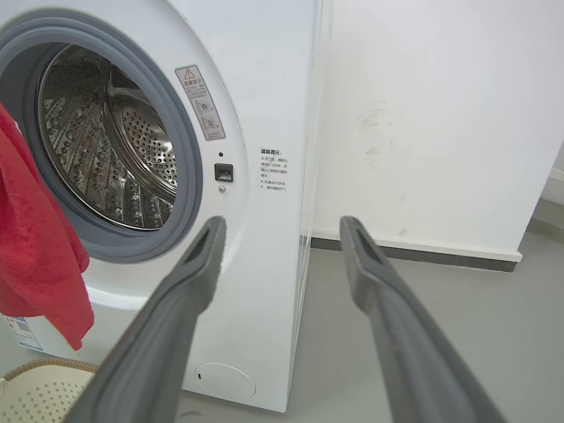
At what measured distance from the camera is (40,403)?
1.569 ft

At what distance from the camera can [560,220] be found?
117.3cm

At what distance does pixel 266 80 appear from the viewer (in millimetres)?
282

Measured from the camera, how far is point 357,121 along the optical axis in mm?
863

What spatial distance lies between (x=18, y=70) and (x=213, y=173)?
31.5 centimetres

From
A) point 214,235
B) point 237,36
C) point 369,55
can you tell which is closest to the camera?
point 214,235

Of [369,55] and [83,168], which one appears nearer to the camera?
[83,168]

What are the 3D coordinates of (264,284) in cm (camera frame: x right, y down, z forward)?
(-2.4, 9.9, 39.8)

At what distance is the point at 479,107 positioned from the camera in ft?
2.56

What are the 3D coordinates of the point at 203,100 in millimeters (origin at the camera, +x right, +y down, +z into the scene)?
(-88, -124, 321)

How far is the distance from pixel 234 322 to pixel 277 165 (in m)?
0.26

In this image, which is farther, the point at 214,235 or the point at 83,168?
the point at 83,168

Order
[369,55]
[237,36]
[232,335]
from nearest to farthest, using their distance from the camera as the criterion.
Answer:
[237,36] → [232,335] → [369,55]

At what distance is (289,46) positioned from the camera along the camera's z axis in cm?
26.5

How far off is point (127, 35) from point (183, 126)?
11.0cm

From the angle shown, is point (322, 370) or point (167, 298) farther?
point (322, 370)

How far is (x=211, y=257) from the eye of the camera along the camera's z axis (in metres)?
0.09

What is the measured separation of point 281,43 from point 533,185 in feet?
3.06

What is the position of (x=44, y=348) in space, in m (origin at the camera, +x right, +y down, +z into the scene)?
(-0.514, 0.297, 0.600)

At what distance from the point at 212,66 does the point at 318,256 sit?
81.7 cm

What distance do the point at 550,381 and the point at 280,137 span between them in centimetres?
81.2

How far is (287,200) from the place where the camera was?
33.5cm

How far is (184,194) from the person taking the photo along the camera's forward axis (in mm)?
372
